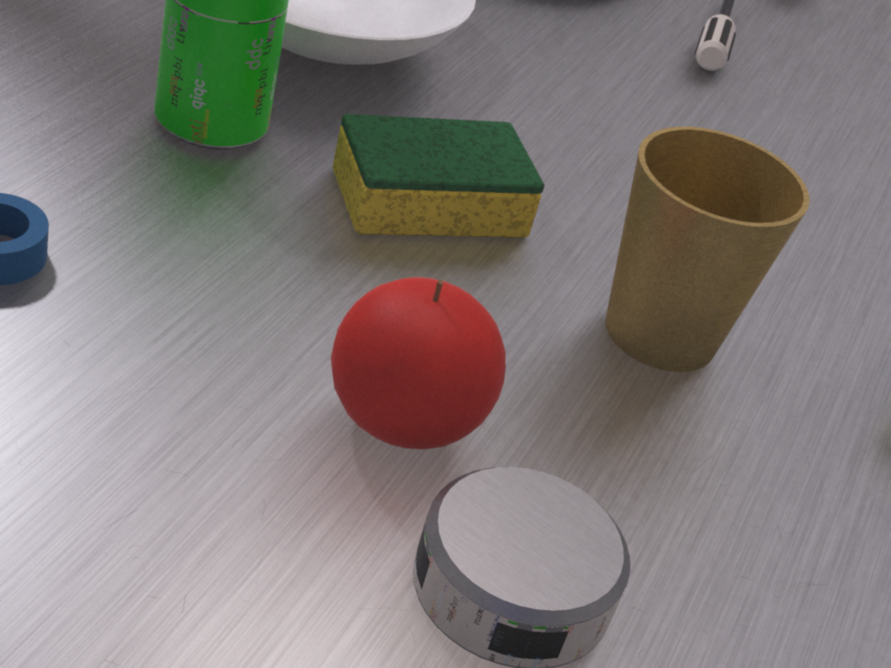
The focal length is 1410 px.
If you measured from the camera, would the screwdriver near (716, 39) or the sponge near (436, 177) be closer?
The sponge.

How far back from the lens is the cup near (693, 249) in millimeters?
675 mm.

what is distance of the can near (520, 567) to the camera
In millimeters, please.
554 mm.

How much distance lies between the can near (520, 567) and the sponge near (436, 177), point to point in millimeters?
273 mm.

Quick one: depth of the point at (432, 528) in millimeters?
563 mm.

What's the range from the camera to the point at (441, 177) in millimeters?
760 mm.

Is the point at (834, 197) nearer to the camera than the point at (495, 375), or the other way round?
The point at (495, 375).

Can you tell how far the point at (476, 156) is from the camera in millimeters?
786 mm.

